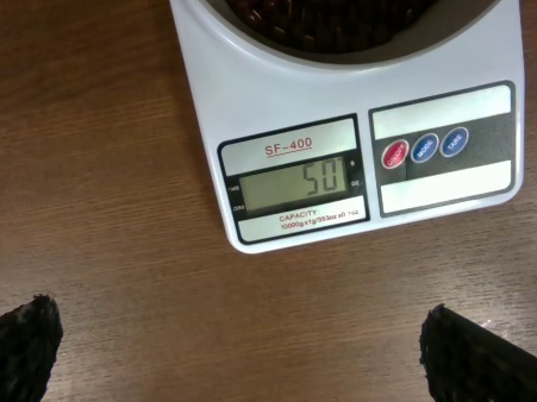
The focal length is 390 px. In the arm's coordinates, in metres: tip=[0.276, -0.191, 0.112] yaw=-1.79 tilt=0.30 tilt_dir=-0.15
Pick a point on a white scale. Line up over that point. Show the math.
White scale: at (463, 177)
Where the gripper would land: (251, 223)
Offset right in the image ≈ 0.106 m
Offset up in the image ≈ 0.026 m
Image right, in the arm's axes = (cos(yaw), sin(yaw)) = (cos(-1.79), sin(-1.79)) = (-0.217, -0.976)
Image up, in the arm's axes = (-sin(yaw), cos(yaw)) = (0.976, -0.217)
Move = offset right × image right + offset up × image up = 0.106 × (-0.217, -0.976) + 0.026 × (0.976, -0.217) = (0.002, -0.109) m
Goal = tip + move = (0.276, -0.191) + (0.002, -0.109) = (0.278, -0.300) m
Length of the move = √(0.002² + (-0.109)²) = 0.109 m
Lined up to begin with (within 0.02 m)? 0.109 ≥ 0.02, so no
